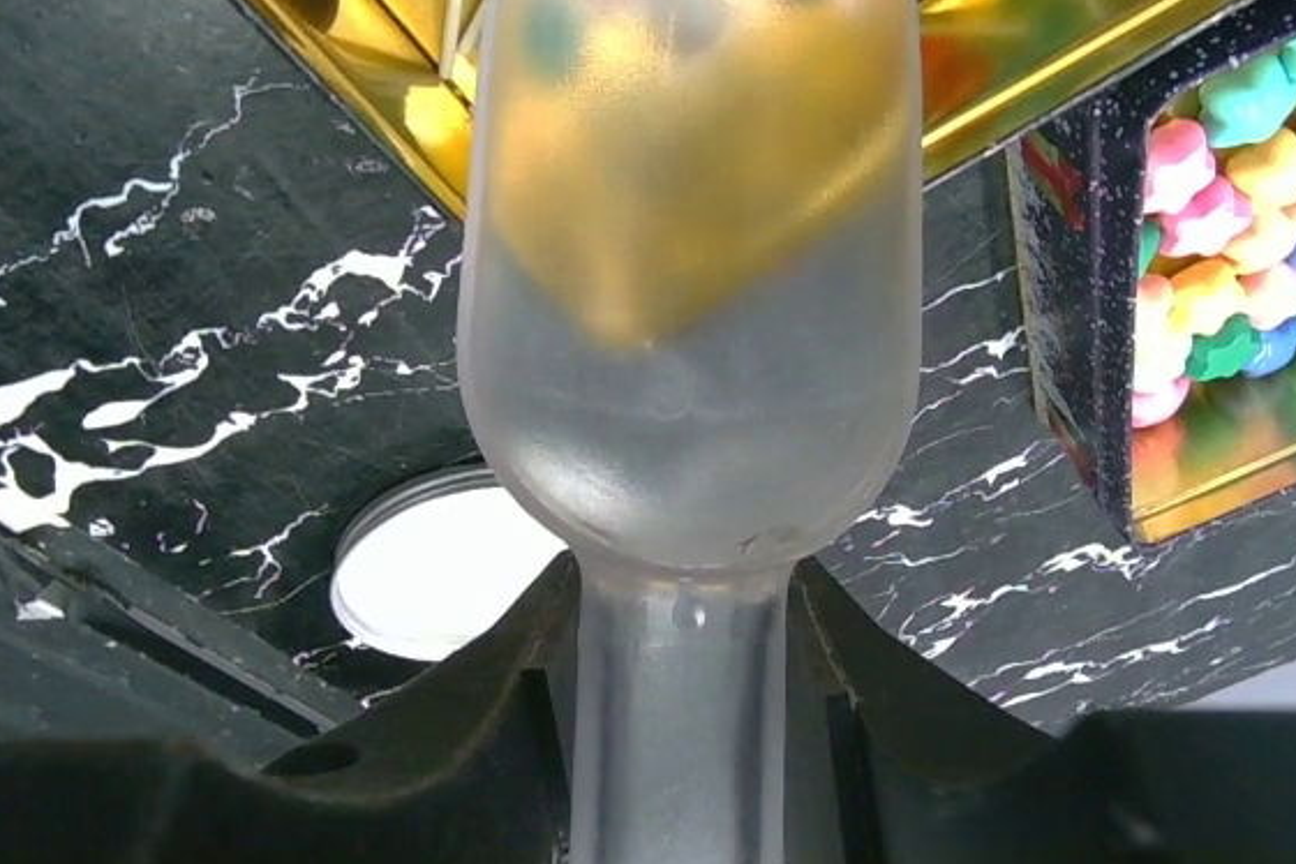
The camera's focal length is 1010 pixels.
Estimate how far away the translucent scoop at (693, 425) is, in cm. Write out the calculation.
True size ~ 5.3 cm
Opposite edges: (472, 425), (906, 425)
Size in pixels = 906 - 472 = 434 px
Distance = focal length * true size / size in pixels = 1010 * 5.3 / 434 = 12.3 cm
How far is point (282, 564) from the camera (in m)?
0.285
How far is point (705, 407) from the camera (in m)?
0.116
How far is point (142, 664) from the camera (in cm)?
30.9
